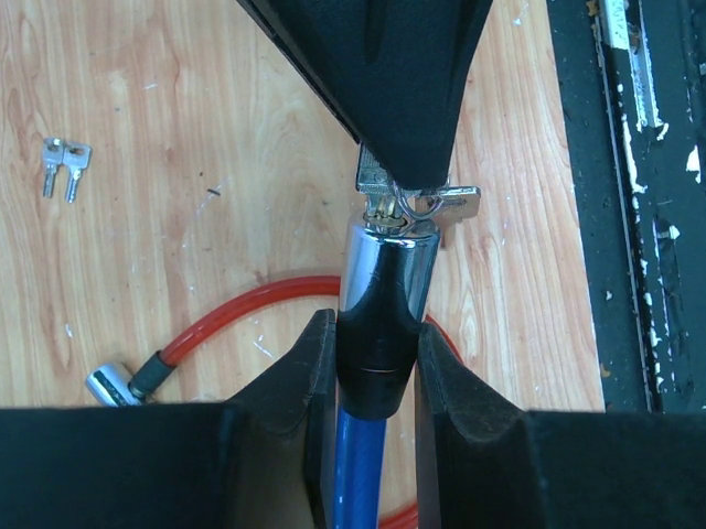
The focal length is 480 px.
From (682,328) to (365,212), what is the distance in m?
0.245

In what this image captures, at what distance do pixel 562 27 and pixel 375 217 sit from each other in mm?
252

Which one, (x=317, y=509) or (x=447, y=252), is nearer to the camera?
(x=317, y=509)

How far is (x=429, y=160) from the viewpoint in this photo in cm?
11.0

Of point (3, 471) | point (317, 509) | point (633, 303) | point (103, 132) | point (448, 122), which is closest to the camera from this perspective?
point (3, 471)

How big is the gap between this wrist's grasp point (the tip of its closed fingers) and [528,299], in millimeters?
167

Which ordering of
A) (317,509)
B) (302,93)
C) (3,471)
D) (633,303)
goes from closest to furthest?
1. (3,471)
2. (317,509)
3. (633,303)
4. (302,93)

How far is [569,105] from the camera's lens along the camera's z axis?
0.942 feet

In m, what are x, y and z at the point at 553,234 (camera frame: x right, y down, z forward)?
(0.123, -0.019, 0.283)

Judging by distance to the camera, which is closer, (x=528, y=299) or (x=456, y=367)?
(x=456, y=367)

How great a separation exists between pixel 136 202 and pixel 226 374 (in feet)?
0.441

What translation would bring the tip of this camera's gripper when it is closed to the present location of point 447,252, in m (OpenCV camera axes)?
(0.049, -0.027, 0.147)

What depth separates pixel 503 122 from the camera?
0.954 feet

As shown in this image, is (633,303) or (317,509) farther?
(633,303)

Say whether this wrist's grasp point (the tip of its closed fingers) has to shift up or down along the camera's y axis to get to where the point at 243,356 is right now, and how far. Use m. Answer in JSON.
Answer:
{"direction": "down", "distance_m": 0.041}

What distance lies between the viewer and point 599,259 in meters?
0.282

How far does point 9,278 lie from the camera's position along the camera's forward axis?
35.8 centimetres

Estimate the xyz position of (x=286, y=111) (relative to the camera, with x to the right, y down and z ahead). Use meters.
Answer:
(-0.043, -0.101, 0.319)

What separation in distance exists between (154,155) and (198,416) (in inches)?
13.04

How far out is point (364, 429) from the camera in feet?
0.451

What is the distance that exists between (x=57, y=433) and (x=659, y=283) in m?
0.310

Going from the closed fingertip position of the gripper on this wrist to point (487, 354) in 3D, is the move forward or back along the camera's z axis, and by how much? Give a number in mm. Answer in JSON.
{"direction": "forward", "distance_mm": 140}

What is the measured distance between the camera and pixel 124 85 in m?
0.344

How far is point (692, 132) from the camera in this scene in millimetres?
268

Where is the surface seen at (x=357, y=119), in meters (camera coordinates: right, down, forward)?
(0.001, -0.030, 0.099)

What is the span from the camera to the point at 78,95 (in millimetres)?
351
